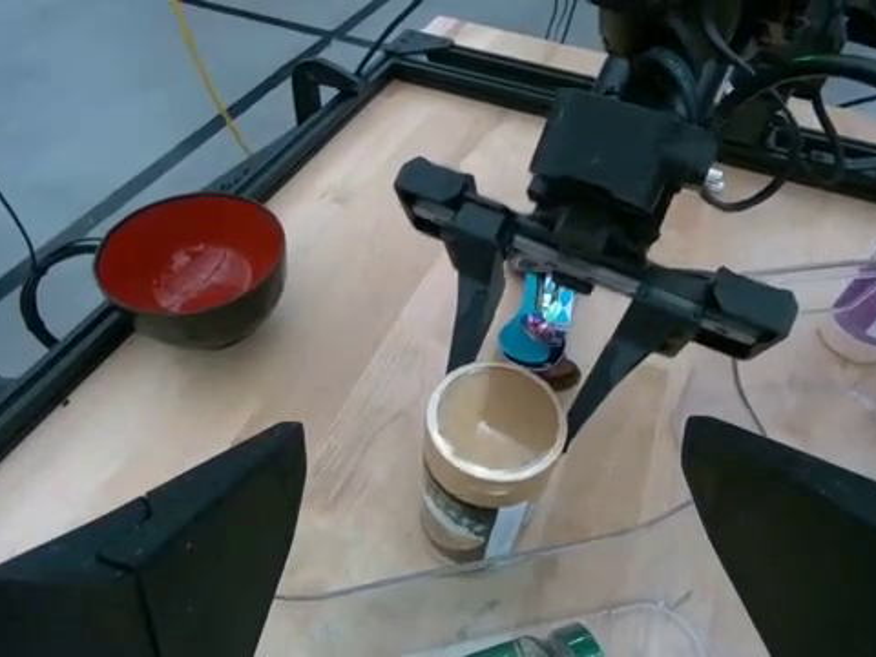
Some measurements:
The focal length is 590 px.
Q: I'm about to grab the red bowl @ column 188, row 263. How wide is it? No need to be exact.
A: About 11 centimetres.
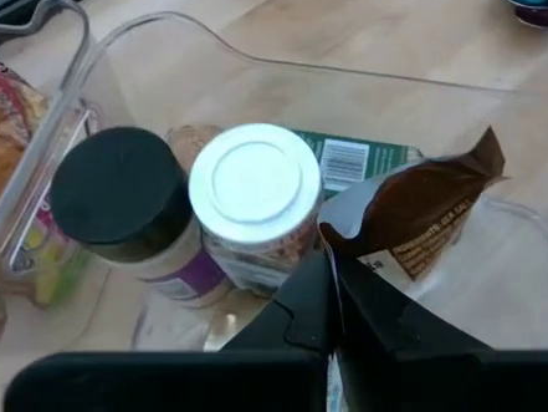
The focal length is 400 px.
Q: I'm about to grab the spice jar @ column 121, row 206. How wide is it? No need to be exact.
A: About 4 centimetres.
